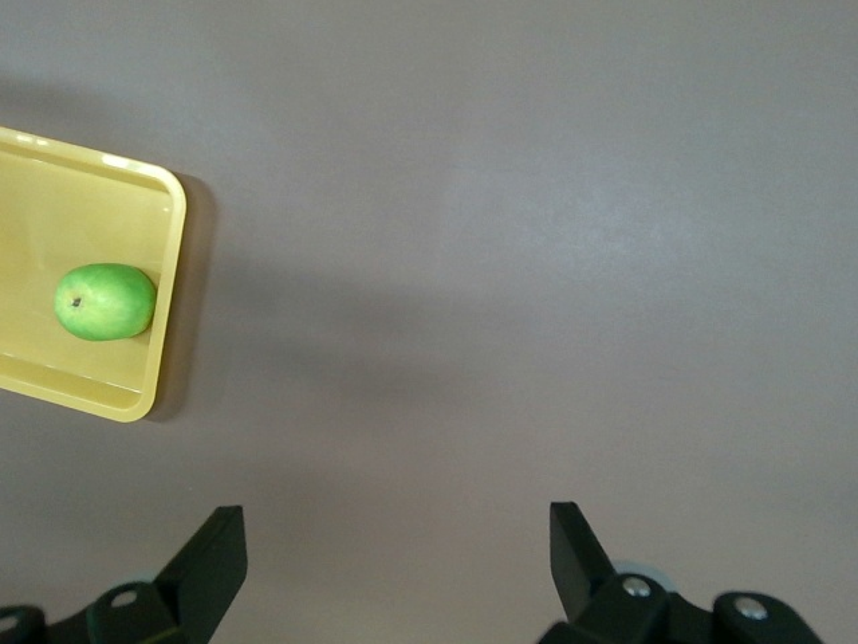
* **the apple forward offset from fingertips along the approach axis:** 0.324 m
* **Wrist image vertical direction from the tool axis for the apple:** up
* **hand lateral shift for the apple:** left: 0.292 m
